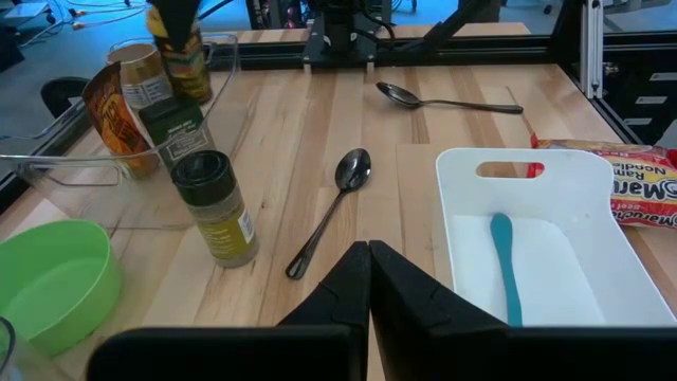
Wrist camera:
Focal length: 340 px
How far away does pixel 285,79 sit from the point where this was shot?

Pixel 285,79 sits about 57.6 cm away.

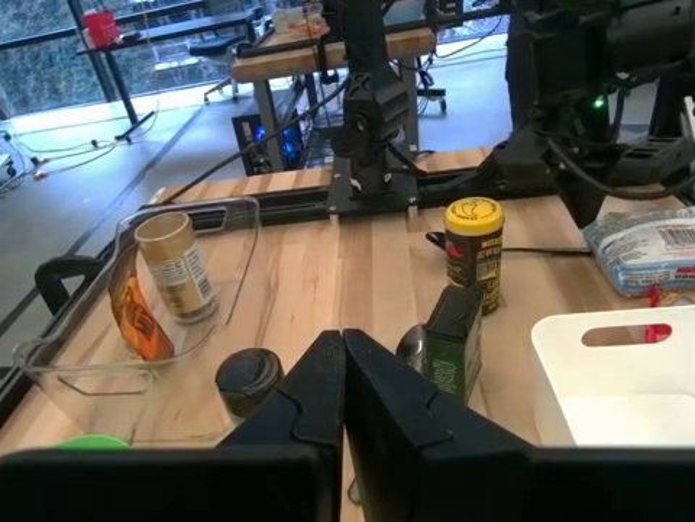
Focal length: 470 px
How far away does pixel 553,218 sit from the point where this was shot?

Pixel 553,218 sits about 59.7 cm away.

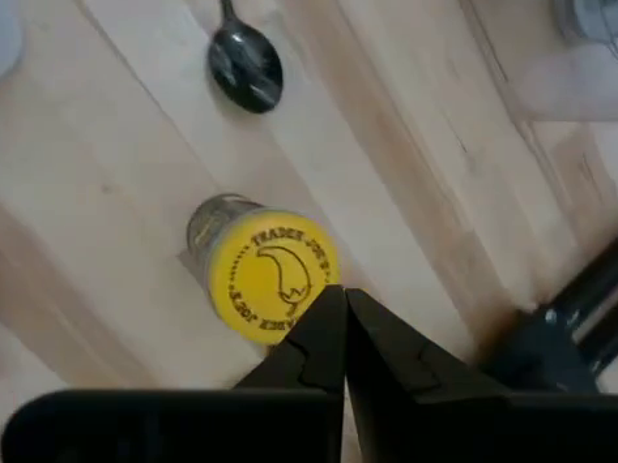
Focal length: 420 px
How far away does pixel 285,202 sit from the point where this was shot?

Pixel 285,202 sits about 26.0 cm away.

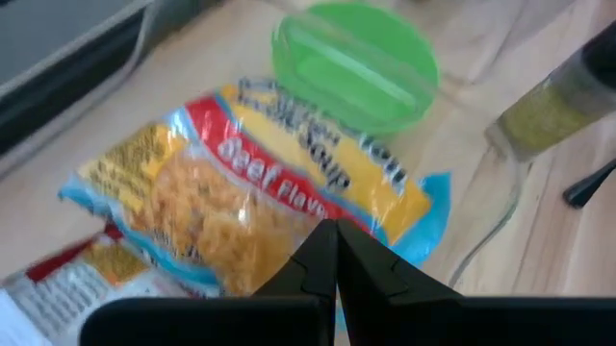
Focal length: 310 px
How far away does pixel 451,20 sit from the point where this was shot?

Pixel 451,20 sits about 32.3 cm away.

